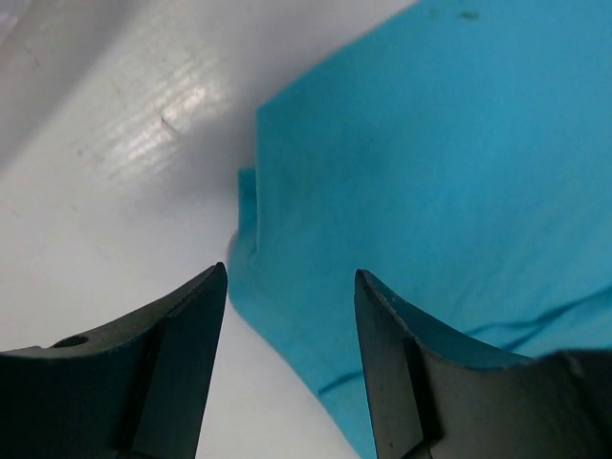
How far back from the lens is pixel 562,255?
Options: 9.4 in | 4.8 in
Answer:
9.4 in
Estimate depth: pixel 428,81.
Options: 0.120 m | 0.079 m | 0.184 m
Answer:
0.184 m
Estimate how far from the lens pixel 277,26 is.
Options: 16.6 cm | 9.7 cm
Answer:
16.6 cm
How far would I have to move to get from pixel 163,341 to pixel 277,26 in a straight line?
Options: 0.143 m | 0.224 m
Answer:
0.143 m
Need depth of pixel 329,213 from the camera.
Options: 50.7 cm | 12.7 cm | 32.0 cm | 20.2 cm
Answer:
20.2 cm
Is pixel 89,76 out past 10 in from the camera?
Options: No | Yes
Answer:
No
